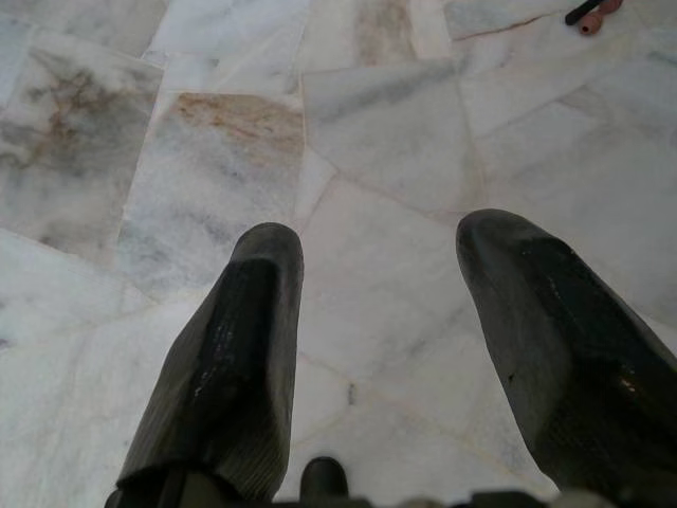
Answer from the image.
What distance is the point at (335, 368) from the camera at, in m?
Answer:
Roughly 0.68 meters from the viewpoint.
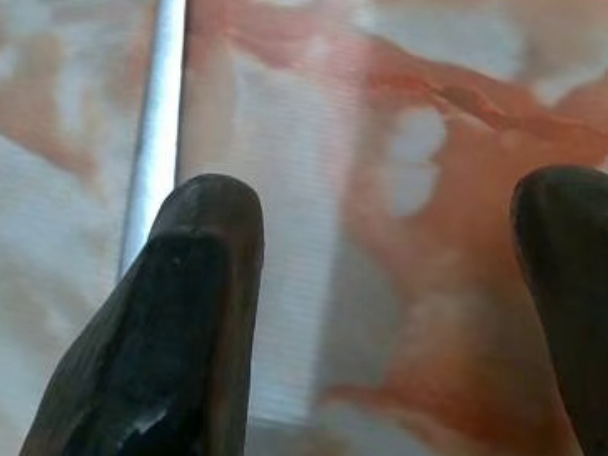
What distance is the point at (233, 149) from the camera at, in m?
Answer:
Roughly 0.12 meters from the viewpoint.
